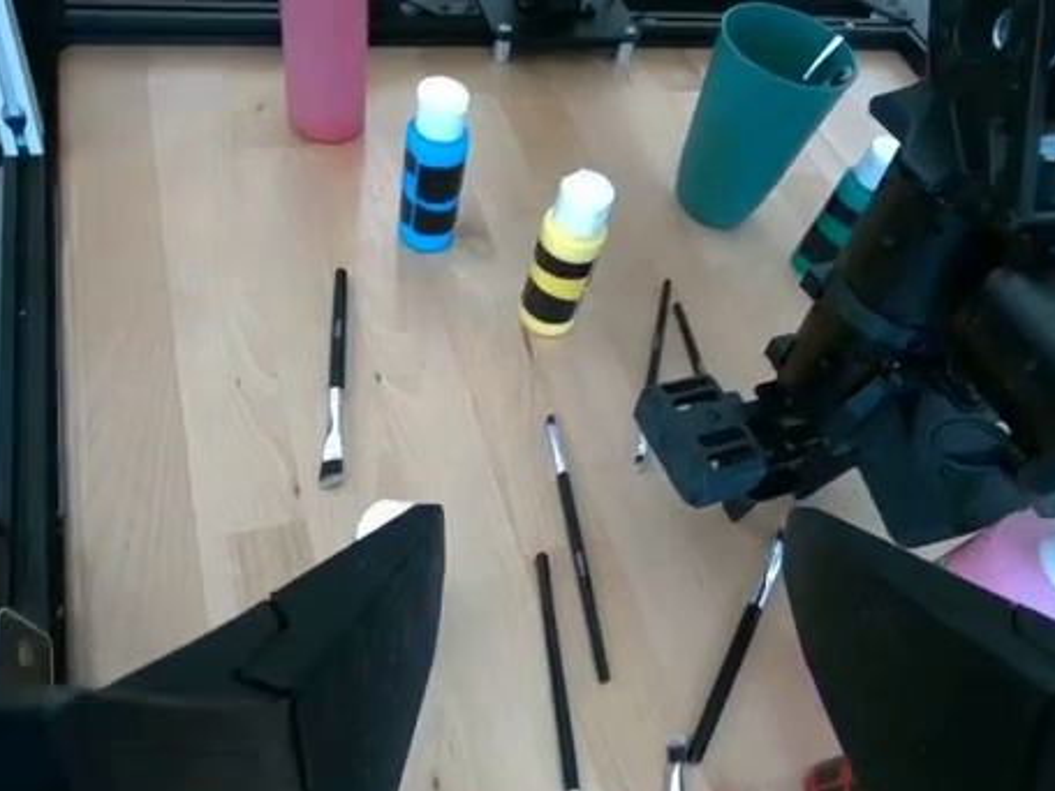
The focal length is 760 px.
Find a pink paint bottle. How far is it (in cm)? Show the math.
Position in the image: (336, 112)
Edge pixels: (288, 71), (364, 71)
Span in pixels = 364 - 288 = 76 px
Actual span ≈ 4.5 cm
Depth = focal length · actual span / span in pixels = 760 · 4.5 / 76 = 45.0 cm
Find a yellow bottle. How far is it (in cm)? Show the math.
Position in the image: (572, 230)
Edge pixels: (538, 244), (592, 262)
Span in pixels = √((592 - 538)² + (262 - 244)²) = 57 px
Actual span ≈ 3.0 cm
Depth = focal length · actual span / span in pixels = 760 · 3.0 / 57 = 40.0 cm
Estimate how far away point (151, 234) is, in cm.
42.0
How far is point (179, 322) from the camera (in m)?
0.393
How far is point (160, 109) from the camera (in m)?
0.473
